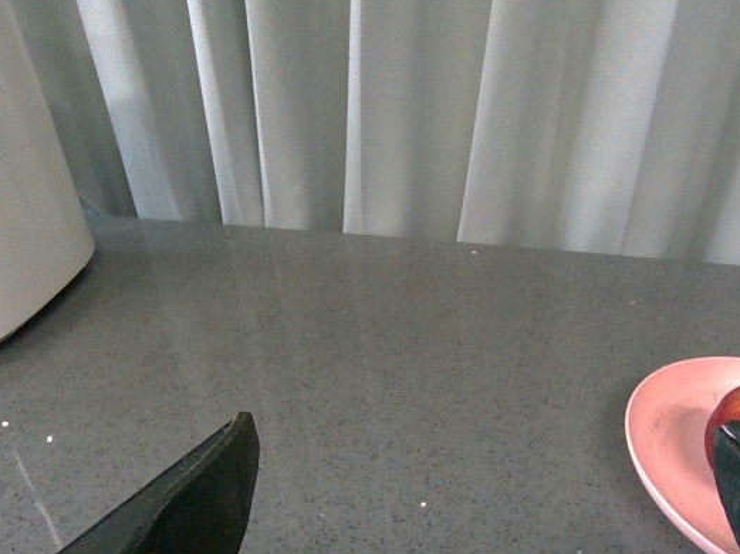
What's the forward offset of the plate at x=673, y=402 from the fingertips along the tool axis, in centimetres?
Roughly 28.9 cm.

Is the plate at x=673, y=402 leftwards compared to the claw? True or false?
False.

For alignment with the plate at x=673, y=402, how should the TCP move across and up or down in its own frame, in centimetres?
Right by 19.4 cm and down by 22.3 cm.

